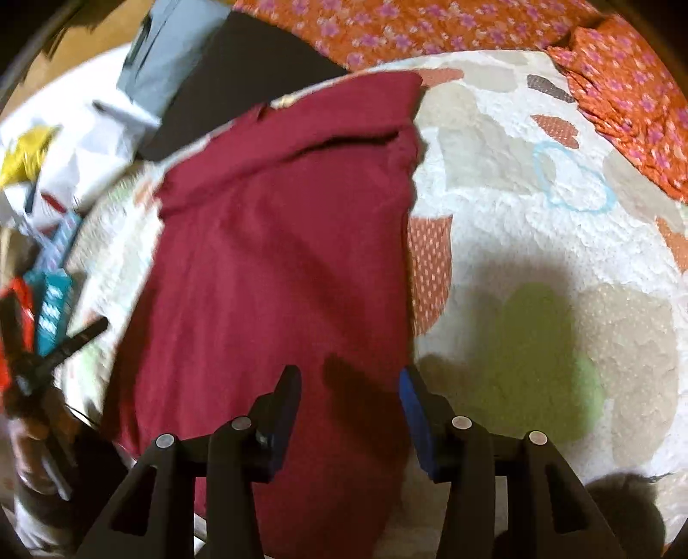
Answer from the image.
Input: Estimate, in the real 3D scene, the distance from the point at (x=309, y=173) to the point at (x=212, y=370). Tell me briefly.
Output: ~7.4 inches
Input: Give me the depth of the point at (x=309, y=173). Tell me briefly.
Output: The point at (x=309, y=173) sits about 8.7 inches away.
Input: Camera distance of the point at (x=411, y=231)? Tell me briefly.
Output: Depth: 6.9 inches.
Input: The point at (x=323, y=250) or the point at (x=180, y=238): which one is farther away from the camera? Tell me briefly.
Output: I think the point at (x=180, y=238).
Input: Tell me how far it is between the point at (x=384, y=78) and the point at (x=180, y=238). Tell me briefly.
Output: I get 12.6 inches.
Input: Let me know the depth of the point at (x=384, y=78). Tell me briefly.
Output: 9.0 inches or so.
